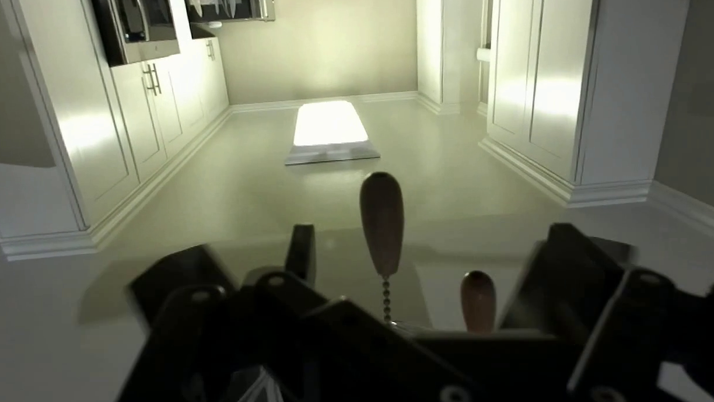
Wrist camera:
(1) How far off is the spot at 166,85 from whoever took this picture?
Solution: 105.3 inches
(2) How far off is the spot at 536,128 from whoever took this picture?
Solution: 87.4 inches
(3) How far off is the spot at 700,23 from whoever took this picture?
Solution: 61.9 inches
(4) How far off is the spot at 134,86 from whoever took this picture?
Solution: 86.0 inches
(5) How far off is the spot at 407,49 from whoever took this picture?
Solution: 181.5 inches
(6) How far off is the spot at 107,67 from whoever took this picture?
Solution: 75.1 inches
